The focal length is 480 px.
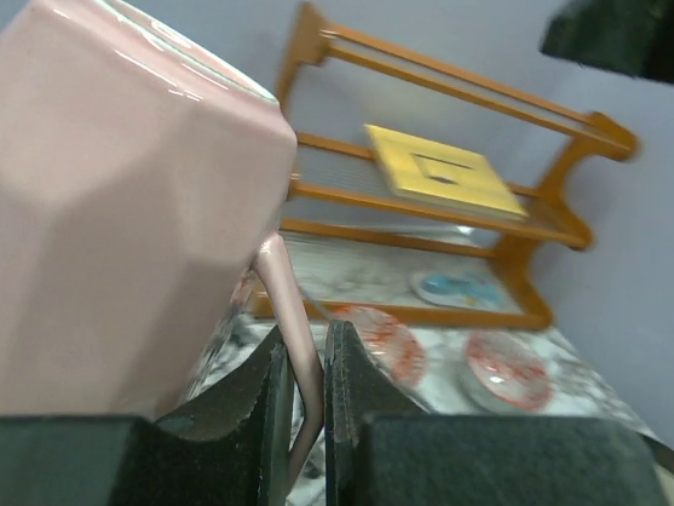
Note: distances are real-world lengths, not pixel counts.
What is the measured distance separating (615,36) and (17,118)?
0.665 feet

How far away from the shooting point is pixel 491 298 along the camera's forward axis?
0.777 m

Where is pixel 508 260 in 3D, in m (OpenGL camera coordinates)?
(0.304, -0.014, -0.838)

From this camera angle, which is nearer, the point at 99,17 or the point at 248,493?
the point at 248,493

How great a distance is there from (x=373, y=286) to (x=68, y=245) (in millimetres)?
620

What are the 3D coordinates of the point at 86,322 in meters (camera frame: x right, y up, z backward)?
(-0.049, -0.014, -0.092)

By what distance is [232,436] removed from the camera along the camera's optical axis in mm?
63

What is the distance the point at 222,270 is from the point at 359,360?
36mm

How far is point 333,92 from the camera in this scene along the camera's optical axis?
24.95 inches

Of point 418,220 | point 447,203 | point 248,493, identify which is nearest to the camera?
point 248,493

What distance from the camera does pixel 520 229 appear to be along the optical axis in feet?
2.142

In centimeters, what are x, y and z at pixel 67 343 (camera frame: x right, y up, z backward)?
(-5.3, -1.8, -9.2)

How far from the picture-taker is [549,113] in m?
0.705

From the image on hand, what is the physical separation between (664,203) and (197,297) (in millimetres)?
801

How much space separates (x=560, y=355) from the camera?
29.11 inches

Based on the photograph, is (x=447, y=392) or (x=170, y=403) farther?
(x=447, y=392)

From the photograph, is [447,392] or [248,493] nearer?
[248,493]

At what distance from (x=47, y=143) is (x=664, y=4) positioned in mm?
232

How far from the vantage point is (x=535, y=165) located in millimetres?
869

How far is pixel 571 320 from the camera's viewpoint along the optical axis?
0.825 meters

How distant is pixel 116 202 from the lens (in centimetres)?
8.6

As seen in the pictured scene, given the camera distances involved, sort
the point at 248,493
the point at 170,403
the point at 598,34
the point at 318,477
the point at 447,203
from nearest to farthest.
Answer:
the point at 248,493 < the point at 170,403 < the point at 598,34 < the point at 318,477 < the point at 447,203

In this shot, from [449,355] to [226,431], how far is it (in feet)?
1.991
